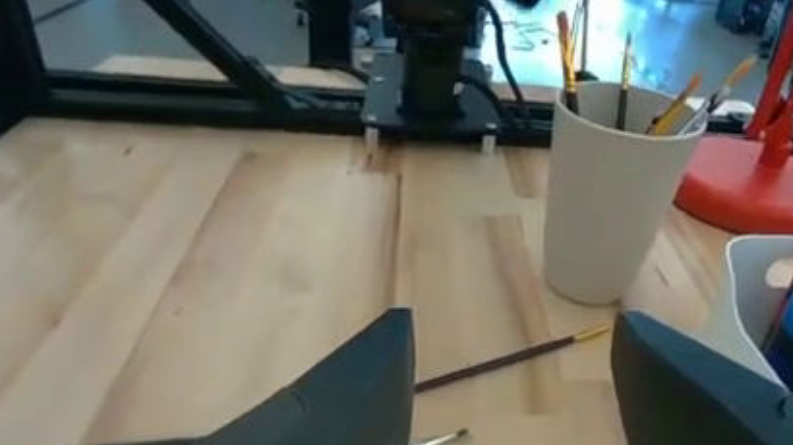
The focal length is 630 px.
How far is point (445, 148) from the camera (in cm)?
58.0
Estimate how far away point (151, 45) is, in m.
2.82
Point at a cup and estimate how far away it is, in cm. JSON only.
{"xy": [614, 169], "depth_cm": 33.8}
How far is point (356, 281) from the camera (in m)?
0.40
